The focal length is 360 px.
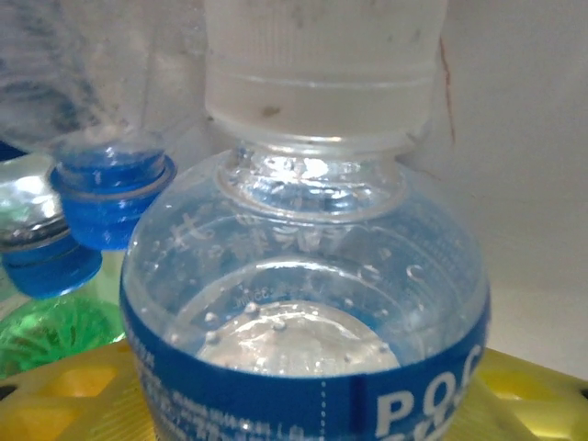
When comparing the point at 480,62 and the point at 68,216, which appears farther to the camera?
the point at 68,216

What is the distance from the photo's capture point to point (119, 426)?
61mm

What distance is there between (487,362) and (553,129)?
4.9cm

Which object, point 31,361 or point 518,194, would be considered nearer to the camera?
point 518,194

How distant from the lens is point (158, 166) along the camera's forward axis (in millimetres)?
94

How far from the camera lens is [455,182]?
3.33 inches

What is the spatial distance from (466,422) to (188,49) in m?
0.11

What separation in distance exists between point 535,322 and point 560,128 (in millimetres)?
50

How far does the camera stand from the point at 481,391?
0.06m

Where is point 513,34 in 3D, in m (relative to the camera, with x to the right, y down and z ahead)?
(0.042, -0.035, 0.067)

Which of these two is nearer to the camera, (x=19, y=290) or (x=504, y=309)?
(x=504, y=309)

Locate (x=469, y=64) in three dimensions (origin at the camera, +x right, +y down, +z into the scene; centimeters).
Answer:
(3.6, -3.2, 7.3)

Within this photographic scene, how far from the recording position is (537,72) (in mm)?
68

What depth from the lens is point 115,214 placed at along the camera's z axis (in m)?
0.09

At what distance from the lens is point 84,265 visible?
0.13m

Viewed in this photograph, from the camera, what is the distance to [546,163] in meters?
0.07

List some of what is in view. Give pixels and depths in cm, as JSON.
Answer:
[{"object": "blue label", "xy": [344, 406], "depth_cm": 4.8}]

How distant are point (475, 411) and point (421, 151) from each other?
0.05 m
